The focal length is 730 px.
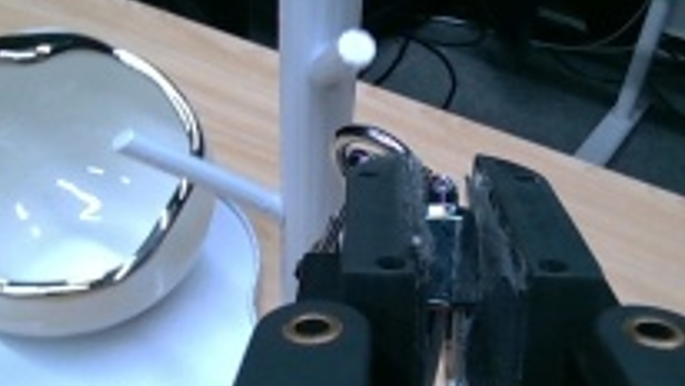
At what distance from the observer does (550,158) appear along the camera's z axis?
0.478 metres

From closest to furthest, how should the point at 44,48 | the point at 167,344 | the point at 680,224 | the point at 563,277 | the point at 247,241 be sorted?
1. the point at 563,277
2. the point at 44,48
3. the point at 167,344
4. the point at 247,241
5. the point at 680,224

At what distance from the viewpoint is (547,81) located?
180.4 centimetres

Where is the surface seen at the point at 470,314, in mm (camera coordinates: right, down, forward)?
(17, 16, 92)

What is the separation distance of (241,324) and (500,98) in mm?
1493

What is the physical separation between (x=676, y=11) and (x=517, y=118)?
1.339ft

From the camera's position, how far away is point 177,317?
344 mm

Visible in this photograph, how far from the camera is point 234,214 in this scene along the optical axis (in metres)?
0.405

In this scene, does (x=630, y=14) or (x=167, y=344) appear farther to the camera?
(x=630, y=14)

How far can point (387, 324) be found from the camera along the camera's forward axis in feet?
0.258

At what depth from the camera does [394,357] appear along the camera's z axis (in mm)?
79

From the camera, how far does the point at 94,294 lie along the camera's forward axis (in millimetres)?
287

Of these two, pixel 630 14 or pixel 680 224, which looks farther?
pixel 630 14

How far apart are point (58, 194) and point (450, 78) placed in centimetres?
150.7

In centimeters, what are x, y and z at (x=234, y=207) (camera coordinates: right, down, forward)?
(-5.9, 0.8, 40.7)

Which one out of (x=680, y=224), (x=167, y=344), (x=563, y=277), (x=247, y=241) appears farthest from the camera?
(x=680, y=224)

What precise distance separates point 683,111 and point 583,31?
0.384 m

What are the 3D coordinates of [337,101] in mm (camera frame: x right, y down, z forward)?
(-1, -23, 185)

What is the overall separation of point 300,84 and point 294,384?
126 mm

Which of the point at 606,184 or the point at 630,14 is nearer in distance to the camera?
the point at 606,184

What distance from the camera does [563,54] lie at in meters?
1.918

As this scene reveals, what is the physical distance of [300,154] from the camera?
0.635 feet

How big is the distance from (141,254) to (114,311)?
1.20 inches
